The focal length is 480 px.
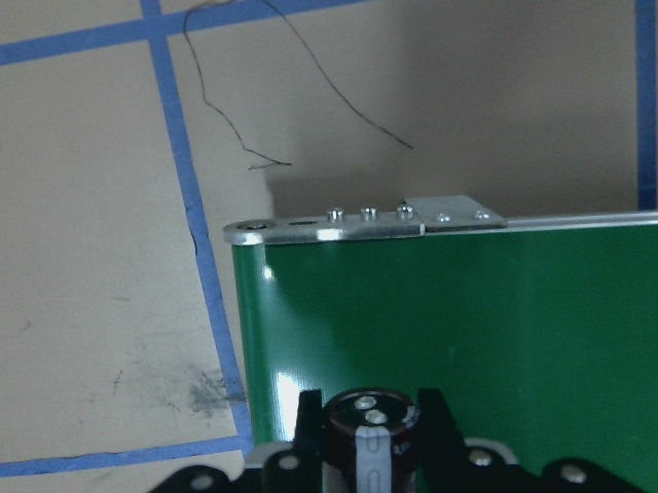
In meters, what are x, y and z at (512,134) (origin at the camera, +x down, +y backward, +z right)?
(-0.059, -0.250, 0.094)

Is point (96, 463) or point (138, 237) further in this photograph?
point (96, 463)

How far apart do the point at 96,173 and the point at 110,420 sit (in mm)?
153

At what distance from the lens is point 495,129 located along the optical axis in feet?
0.820

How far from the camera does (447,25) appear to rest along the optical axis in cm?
23.9

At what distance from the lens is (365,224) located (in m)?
0.193

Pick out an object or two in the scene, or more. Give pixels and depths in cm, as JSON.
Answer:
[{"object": "capacitor", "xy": [369, 432], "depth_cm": 13.6}]

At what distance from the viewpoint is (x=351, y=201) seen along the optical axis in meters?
0.260

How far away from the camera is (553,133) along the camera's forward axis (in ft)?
0.818

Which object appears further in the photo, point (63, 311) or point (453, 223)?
point (63, 311)

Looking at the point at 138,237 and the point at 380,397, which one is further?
the point at 138,237

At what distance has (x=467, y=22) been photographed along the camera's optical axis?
0.239 m

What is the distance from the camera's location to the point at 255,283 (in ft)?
0.652

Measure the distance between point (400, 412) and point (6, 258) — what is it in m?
0.248

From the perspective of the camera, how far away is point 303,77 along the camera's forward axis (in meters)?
0.246

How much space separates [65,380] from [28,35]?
0.197 metres

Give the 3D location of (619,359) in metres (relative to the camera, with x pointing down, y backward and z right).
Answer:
(0.050, -0.206, 0.124)

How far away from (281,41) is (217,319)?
158mm
